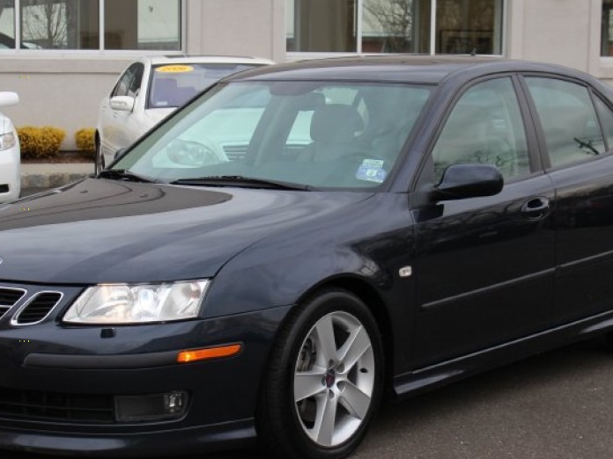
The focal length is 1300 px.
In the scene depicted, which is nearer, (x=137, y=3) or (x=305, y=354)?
(x=305, y=354)

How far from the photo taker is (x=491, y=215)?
5.52 meters

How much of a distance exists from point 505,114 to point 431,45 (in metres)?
13.8

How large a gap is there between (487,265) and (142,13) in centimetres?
1353

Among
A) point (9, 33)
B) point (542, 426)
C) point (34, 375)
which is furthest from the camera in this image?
point (9, 33)

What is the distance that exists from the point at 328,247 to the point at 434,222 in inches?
24.6

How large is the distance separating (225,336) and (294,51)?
48.4 feet

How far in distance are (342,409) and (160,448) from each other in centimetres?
81

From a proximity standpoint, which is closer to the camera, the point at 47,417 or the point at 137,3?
the point at 47,417

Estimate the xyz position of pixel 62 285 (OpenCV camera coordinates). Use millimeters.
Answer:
(-835, 192, 4464)

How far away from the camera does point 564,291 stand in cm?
599

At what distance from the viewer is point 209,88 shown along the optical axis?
6.54 meters

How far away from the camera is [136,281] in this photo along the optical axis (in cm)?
445

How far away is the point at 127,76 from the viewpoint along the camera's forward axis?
1373 cm

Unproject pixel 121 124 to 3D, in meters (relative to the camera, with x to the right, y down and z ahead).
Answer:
(-1.77, -1.00, 12.43)

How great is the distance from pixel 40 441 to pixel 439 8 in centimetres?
1588

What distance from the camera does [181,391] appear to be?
4.46 m

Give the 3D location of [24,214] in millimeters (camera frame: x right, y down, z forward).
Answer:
(-1123, -58, 5182)

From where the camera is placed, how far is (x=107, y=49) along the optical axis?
59.7 feet

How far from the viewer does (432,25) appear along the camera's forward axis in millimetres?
19508

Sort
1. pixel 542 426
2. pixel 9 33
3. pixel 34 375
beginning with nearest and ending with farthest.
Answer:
pixel 34 375, pixel 542 426, pixel 9 33

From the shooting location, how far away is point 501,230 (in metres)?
5.57
